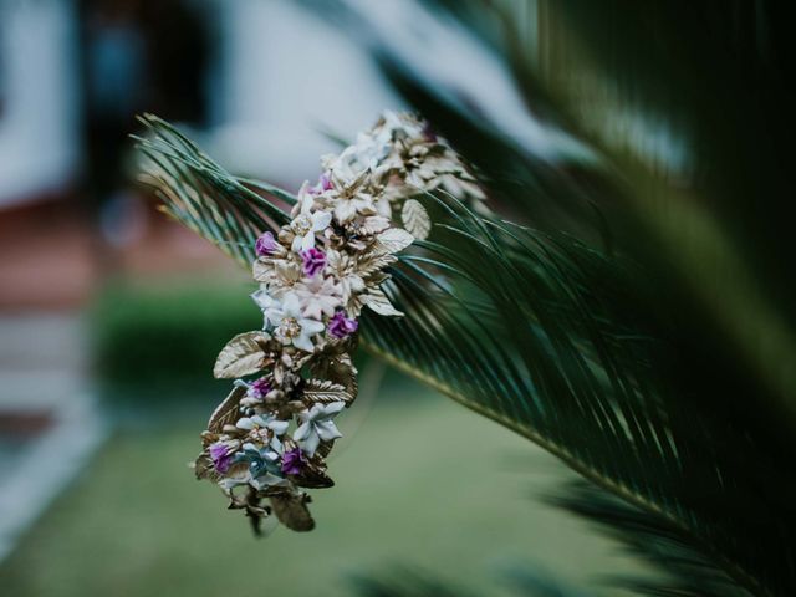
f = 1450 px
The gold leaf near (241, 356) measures 1.8 centimetres across.
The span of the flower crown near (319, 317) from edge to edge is 4.9 centimetres.
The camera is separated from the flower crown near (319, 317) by 66.4 centimetres.
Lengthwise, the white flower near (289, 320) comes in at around 3.7 centimetres.
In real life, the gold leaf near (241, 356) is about 2.9 centimetres long.
